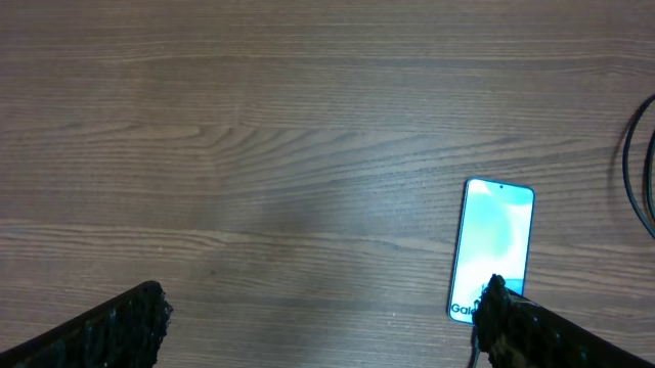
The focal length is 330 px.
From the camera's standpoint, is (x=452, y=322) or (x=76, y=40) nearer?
(x=452, y=322)

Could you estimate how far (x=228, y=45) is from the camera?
0.40m

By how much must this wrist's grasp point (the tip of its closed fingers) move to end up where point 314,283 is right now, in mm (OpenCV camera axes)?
(-14, 76, 273)

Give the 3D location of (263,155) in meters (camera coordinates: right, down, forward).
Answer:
(-0.075, -0.034, 0.387)

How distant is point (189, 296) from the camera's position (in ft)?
1.21

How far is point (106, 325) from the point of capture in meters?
0.07

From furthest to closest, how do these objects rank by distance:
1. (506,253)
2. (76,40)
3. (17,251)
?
(76,40) → (17,251) → (506,253)

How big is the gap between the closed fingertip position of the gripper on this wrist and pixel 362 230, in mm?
281

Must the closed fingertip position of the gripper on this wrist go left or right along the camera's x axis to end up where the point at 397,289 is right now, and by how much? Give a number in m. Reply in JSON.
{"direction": "right", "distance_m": 0.077}

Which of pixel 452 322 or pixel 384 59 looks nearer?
pixel 452 322

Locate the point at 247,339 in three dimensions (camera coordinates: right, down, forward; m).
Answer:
(-0.089, 0.170, 0.363)

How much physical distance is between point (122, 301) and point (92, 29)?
18.56 inches

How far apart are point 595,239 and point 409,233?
0.21 metres

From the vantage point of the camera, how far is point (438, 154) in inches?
15.02

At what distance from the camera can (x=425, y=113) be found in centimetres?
38.8

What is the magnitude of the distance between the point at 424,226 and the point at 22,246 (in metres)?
0.46

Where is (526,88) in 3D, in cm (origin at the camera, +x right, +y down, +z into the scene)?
(23.3, -11.4, 38.8)

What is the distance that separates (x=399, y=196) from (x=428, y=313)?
13.1cm

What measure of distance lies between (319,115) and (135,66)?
0.773 ft

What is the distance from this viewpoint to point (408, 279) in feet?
1.20

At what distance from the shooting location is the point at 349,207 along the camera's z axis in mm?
377

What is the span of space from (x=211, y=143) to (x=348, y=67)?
186 mm

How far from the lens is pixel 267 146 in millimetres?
388

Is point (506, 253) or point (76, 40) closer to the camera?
point (506, 253)

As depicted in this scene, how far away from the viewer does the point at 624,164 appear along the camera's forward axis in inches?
14.48

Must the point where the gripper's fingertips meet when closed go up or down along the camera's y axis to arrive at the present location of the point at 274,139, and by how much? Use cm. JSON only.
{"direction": "up", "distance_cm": 8.7}

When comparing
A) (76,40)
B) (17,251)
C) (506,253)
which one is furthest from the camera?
(76,40)
